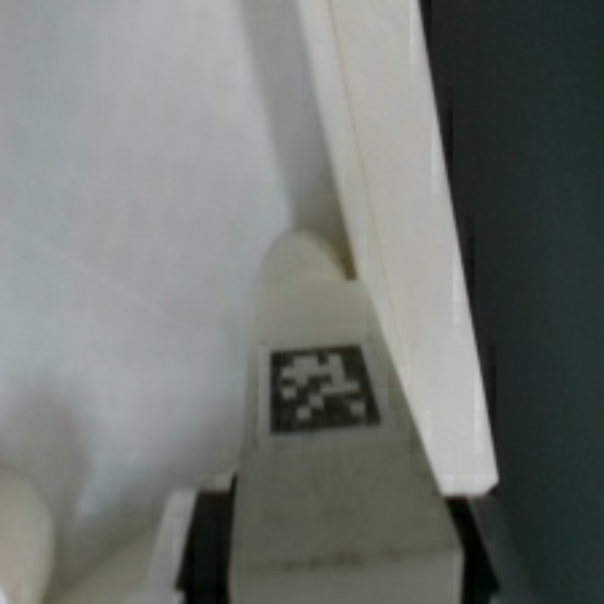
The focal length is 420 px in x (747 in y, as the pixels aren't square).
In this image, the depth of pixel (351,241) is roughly 11.8 cm.
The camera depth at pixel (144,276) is 14.1 cm.
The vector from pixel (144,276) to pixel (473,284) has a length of 11.3 cm.
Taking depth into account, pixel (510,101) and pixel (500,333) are 4.6 cm apart.
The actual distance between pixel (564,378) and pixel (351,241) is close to 10.0 cm.
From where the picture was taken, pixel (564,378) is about 16.2 cm away.
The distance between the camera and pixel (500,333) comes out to 15.6 cm.
